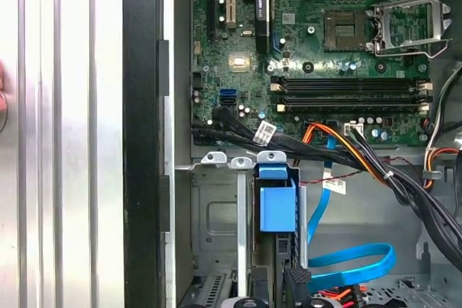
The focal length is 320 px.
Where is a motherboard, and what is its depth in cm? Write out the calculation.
Position in the image: (285, 30)
Edges: (192, 53), (414, 53)
Size in the image = 414 - 192 = 222 px
Physical size ≈ 22.3 cm
Distance = focal length * physical size / size in the image = 320 * 22.3 / 222 = 32.1 cm
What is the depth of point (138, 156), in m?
0.175
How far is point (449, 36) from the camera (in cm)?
30.4
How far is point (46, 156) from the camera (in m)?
0.353
